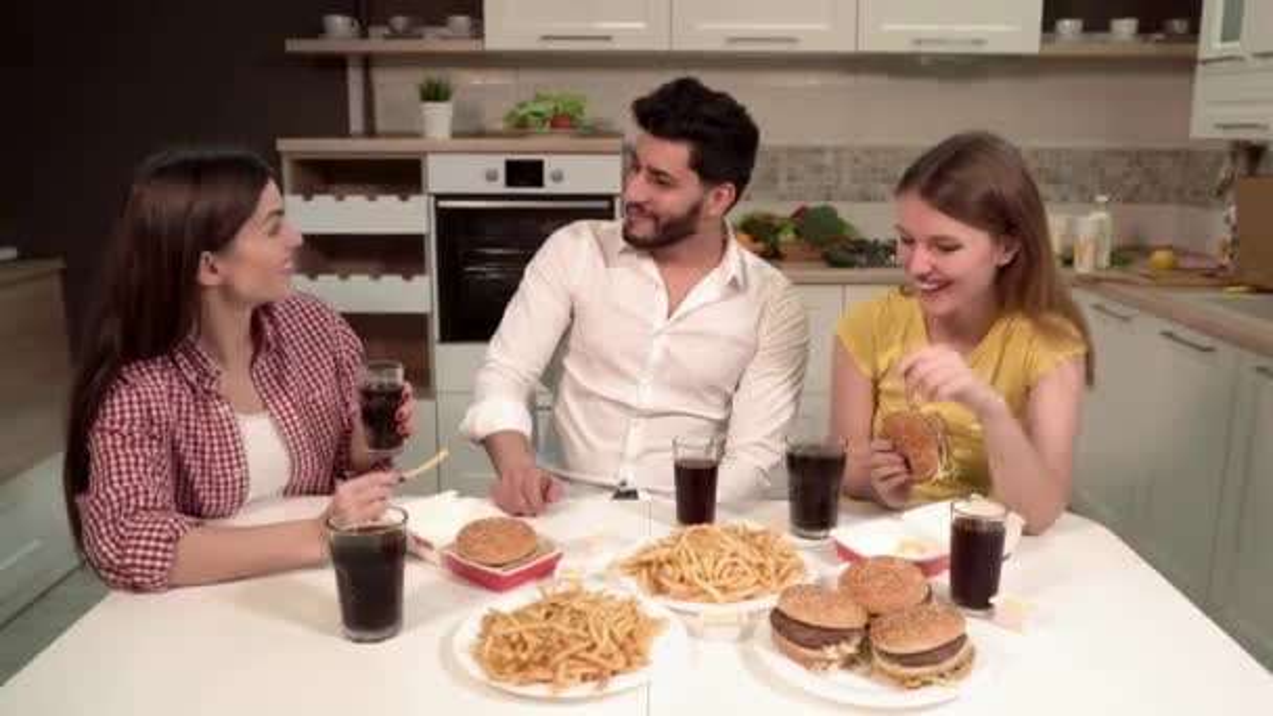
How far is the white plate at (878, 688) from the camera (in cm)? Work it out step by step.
Endpoints: (746, 654), (1003, 663)
True size ≈ 25.3 cm
Apparent size = √((1003 - 746)² + (663 - 654)²) = 257 px
Focal length ≈ 1110 px
Distance from the camera = focal length × true size / apparent size = 1110 × 25.3 / 257 = 109.3 cm
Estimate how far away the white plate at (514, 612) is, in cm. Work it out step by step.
Endpoints: (451, 641), (684, 641)
True size ≈ 24.1 cm
Apparent size = 684 - 451 = 233 px
Distance from the camera = focal length × true size / apparent size = 1110 × 24.1 / 233 = 114.8 cm
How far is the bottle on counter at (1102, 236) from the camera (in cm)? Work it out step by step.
Endpoints: (1101, 193), (1105, 270)
True size ≈ 24.3 cm
Apparent size = √((1105 - 1101)² + (270 - 193)²) = 77 px
Distance from the camera = focal length × true size / apparent size = 1110 × 24.3 / 77 = 350.3 cm
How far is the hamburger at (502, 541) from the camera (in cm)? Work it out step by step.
Endpoints: (451, 546), (541, 546)
True size ≈ 10.9 cm
Apparent size = 541 - 451 = 90 px
Distance from the camera = focal length × true size / apparent size = 1110 × 10.9 / 90 = 134.4 cm
